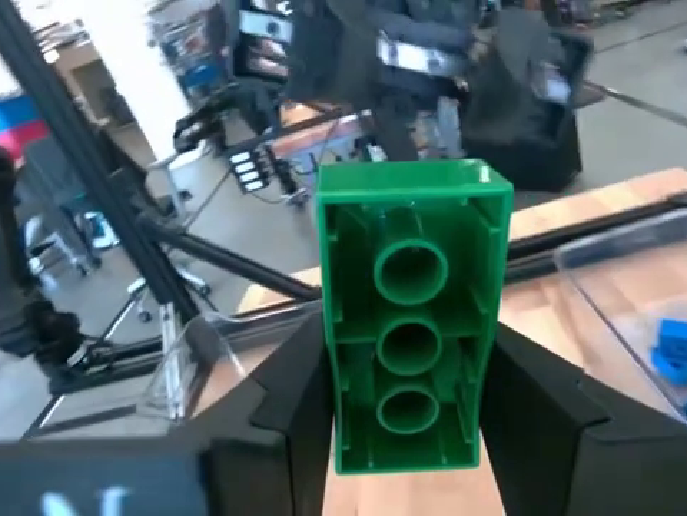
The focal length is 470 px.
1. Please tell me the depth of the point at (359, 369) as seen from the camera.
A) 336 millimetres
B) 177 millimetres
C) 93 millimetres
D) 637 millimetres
C
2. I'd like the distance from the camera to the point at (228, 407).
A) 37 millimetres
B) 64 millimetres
B
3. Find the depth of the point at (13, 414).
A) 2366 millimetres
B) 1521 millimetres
A
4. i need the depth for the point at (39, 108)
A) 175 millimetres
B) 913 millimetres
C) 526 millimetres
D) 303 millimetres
C
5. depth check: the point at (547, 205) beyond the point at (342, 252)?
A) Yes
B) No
A
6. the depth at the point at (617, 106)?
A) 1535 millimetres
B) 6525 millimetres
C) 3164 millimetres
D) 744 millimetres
C
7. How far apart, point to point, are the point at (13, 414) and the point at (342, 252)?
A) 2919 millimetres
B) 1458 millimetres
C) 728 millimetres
A
